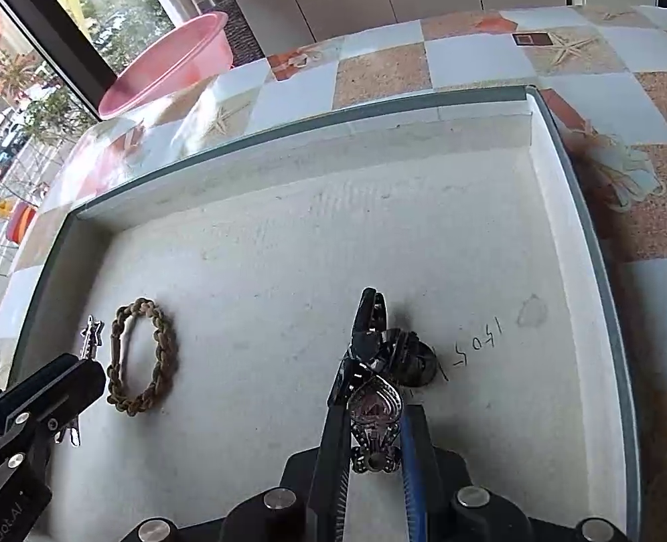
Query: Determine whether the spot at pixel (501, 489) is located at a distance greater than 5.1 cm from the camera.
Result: yep
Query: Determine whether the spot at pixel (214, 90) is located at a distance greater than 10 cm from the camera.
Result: yep
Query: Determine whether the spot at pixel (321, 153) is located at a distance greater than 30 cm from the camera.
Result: nope
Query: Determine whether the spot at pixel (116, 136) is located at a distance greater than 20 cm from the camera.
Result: yep
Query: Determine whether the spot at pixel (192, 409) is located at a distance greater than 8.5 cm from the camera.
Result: yep
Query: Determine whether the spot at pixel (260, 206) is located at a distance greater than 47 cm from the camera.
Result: nope
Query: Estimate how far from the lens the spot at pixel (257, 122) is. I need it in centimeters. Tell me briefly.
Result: The distance between the lens and the spot at pixel (257, 122) is 26.9 cm.
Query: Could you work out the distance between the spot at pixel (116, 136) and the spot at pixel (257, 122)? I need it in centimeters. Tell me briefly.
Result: Between the spot at pixel (116, 136) and the spot at pixel (257, 122), the distance is 19.4 cm.
